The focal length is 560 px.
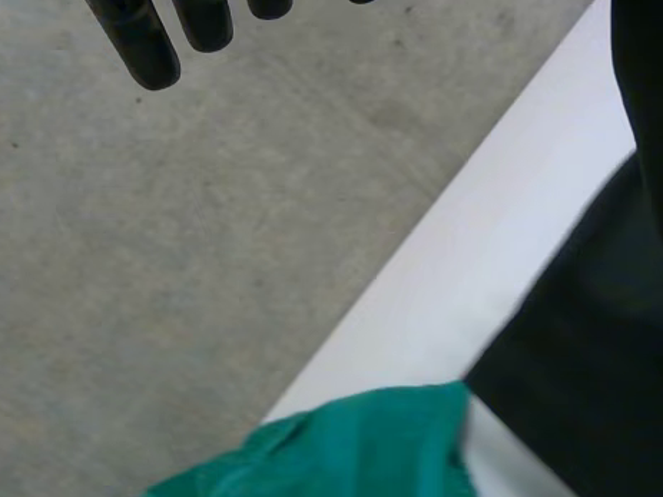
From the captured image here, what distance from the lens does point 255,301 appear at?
2.079 ft

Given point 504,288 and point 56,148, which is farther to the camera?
point 56,148

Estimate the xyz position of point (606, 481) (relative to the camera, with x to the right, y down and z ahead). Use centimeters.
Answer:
(11.7, 10.0, 23.5)

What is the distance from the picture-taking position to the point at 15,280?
1.917 feet

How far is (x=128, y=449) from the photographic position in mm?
629

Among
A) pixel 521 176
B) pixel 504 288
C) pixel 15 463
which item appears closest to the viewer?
pixel 504 288

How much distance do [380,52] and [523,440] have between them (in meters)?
0.466

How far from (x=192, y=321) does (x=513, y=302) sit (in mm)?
369

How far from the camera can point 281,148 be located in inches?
24.23

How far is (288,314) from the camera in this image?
2.107 feet

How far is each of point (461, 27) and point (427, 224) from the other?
236 millimetres

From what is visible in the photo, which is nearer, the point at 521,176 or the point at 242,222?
the point at 521,176

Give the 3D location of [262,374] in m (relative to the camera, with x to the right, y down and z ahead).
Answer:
(-0.076, 0.140, 0.646)

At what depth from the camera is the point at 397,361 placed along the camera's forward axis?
1.523ft

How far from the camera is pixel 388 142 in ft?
2.092

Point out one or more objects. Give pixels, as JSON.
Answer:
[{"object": "dark garment", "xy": [662, 438]}]

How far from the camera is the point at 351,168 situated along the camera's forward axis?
2.079ft

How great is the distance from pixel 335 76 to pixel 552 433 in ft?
1.500
